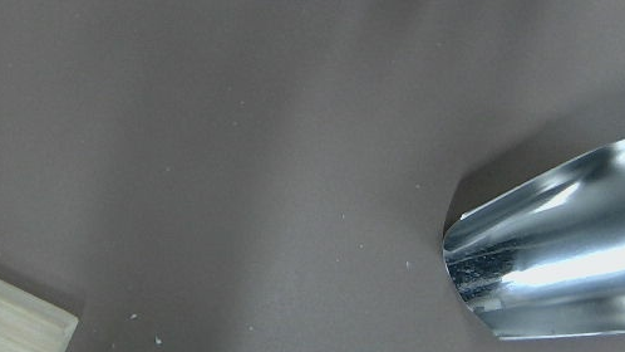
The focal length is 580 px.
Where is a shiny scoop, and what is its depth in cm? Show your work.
Position in the image: (591, 239)
Edges: (577, 157), (587, 336)
Size in the image = sqrt((587 - 577)**2 + (336 - 157)**2) = 179 px
Physical size ~ 9.4 cm
Depth = focal length * physical size / size in the image = 580 * 9.4 / 179 = 30.5 cm
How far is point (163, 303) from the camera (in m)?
0.32
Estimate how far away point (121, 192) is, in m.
0.32
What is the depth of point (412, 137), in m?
0.31
